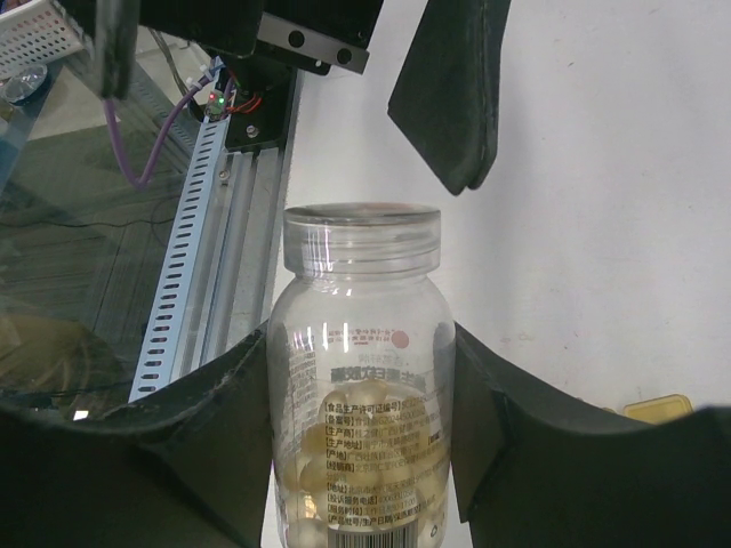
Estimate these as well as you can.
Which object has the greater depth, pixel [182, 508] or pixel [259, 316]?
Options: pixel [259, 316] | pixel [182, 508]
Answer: pixel [259, 316]
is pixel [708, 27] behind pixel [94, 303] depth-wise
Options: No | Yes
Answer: No
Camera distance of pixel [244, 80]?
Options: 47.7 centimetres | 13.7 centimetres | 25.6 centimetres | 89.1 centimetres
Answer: 47.7 centimetres
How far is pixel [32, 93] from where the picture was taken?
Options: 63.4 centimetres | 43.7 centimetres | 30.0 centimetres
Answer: 63.4 centimetres
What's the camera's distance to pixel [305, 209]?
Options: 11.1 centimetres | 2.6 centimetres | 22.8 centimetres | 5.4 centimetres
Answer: 11.1 centimetres
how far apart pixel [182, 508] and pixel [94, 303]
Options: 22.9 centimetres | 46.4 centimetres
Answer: 46.4 centimetres
